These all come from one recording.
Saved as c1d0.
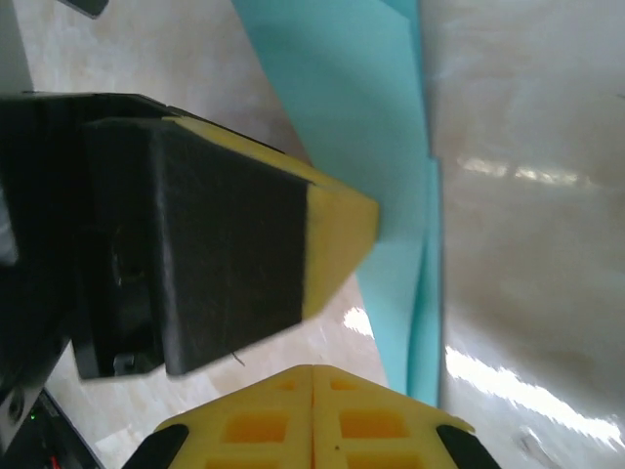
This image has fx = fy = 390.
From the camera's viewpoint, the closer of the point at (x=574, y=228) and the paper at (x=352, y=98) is the point at (x=574, y=228).
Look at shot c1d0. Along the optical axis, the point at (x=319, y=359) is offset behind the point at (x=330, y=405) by 7.4 centimeters.
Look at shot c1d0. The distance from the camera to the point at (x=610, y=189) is 8.3 centimeters.
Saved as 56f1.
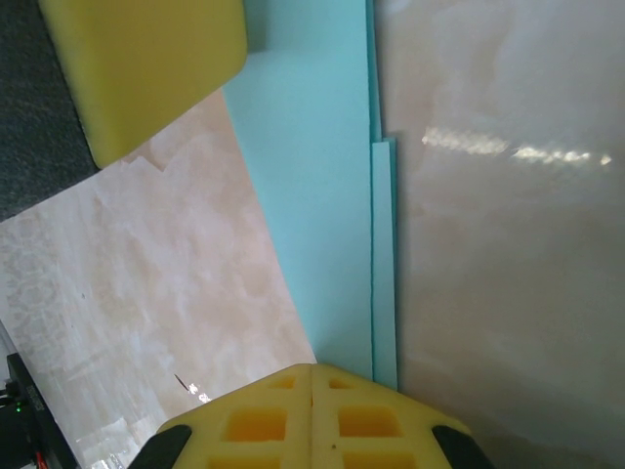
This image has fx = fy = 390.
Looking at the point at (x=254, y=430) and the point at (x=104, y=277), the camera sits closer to the point at (x=254, y=430).
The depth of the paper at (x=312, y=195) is 8.1 centimeters.
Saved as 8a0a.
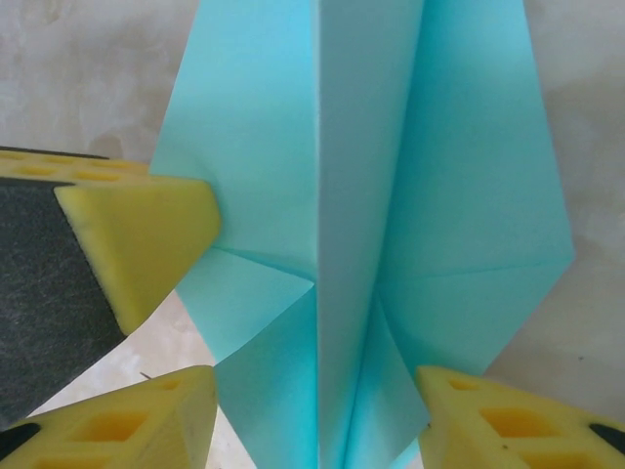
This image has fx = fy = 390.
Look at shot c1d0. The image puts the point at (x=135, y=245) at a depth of 7.5 centimeters.
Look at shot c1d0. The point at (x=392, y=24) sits 10.9 centimeters from the camera.
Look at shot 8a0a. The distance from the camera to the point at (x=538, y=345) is 9.5 centimeters.
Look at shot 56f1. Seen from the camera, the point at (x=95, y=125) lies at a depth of 5.4 centimeters.
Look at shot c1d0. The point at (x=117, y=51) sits 20.3 centimeters from the camera.
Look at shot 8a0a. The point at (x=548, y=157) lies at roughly 8.7 centimeters from the camera.
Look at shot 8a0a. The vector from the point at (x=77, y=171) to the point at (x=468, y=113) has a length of 9.3 centimeters.
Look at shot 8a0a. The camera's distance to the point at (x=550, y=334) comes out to 9.4 centimeters.
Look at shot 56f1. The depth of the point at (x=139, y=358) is 17.1 centimeters.
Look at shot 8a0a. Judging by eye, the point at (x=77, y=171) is 9.1 centimeters from the camera.
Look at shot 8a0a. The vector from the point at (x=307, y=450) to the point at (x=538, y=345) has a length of 6.6 centimeters.
